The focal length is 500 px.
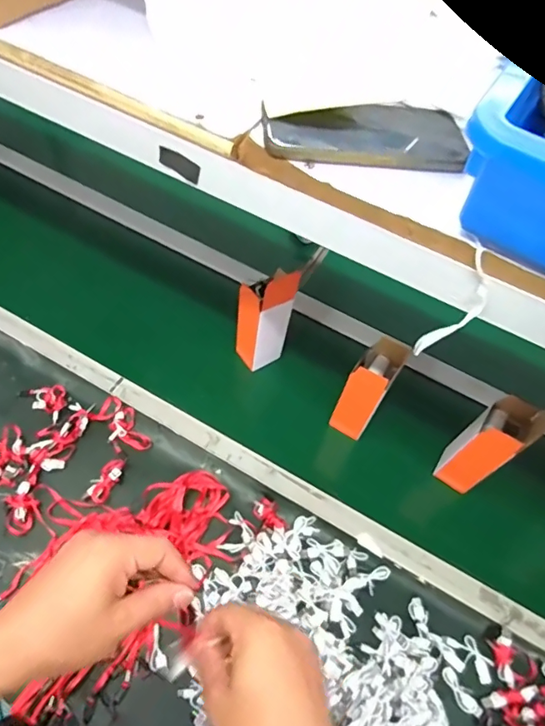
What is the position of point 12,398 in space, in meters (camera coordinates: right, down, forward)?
(-0.440, 0.060, 0.841)

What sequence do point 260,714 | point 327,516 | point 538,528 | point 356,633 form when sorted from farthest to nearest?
point 538,528
point 327,516
point 356,633
point 260,714

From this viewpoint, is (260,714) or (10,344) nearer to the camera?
(260,714)

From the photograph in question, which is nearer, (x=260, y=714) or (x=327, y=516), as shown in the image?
(x=260, y=714)

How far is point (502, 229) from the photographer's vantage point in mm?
318

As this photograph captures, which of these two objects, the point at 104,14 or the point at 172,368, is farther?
the point at 172,368

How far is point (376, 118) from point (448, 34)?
0.342ft

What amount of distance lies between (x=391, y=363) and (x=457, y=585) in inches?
13.71

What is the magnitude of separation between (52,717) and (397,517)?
66.0 centimetres

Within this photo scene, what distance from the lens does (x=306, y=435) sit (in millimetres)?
1153

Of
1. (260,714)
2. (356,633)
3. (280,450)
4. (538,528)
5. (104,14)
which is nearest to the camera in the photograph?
(260,714)

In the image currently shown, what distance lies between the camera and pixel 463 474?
2.506 ft

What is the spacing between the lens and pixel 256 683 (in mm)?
329

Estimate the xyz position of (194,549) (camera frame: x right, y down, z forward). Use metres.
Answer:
(-0.115, 0.275, 0.731)

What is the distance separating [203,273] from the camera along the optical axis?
1257 mm

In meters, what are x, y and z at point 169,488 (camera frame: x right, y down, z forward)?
(-0.160, 0.196, 0.773)

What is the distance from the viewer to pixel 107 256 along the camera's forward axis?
135.7cm

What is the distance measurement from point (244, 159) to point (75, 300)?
1.153 m

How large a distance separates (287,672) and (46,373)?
701 millimetres

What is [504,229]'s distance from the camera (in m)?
0.317

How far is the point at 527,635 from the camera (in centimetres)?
69.9

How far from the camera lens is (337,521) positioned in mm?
772

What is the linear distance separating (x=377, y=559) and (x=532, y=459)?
12.98 inches
